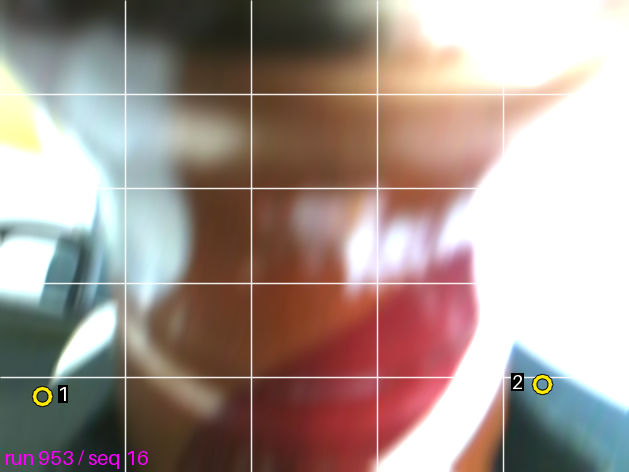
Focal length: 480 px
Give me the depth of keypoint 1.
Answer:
7 cm.
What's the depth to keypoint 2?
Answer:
8 cm.
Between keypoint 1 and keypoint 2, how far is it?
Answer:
8 cm.
